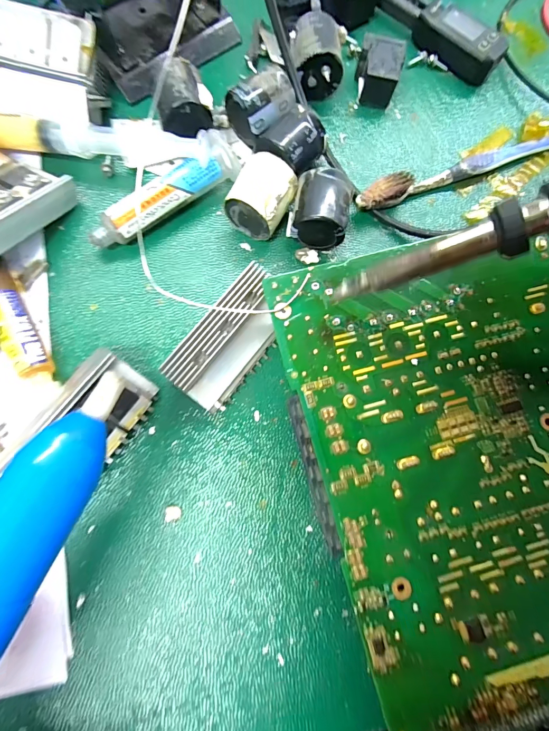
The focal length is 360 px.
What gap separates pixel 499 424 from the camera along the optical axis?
0.153 m

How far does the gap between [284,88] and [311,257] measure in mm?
94

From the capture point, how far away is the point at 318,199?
0.182 m

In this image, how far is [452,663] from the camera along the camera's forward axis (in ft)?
0.436

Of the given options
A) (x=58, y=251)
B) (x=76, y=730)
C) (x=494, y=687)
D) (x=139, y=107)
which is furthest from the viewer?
(x=139, y=107)

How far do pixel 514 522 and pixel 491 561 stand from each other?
0.060 feet

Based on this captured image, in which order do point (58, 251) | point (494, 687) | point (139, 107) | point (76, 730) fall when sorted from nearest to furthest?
point (494, 687)
point (76, 730)
point (58, 251)
point (139, 107)

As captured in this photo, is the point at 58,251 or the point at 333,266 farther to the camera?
the point at 58,251

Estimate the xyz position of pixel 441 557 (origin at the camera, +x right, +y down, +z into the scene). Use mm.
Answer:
(66, 76, 141)

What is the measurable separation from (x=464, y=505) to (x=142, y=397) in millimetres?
150

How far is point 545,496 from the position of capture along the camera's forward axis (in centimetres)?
14.7

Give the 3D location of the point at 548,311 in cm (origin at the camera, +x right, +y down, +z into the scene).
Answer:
(12.7, -2.5, 16.5)

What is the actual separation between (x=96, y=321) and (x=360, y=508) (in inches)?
6.28

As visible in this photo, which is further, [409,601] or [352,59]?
[352,59]

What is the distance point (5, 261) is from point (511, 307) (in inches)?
10.01

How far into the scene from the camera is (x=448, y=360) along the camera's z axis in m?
0.159

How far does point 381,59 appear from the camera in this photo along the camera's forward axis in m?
0.217

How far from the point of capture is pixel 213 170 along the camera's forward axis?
195mm

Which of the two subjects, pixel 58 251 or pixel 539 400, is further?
pixel 58 251

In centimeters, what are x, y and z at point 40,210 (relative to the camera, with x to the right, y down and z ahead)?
(-11.9, -7.9, 18.2)

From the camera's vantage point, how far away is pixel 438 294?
0.546ft

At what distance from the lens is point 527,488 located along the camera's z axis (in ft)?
0.480

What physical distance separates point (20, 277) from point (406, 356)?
20.1 cm
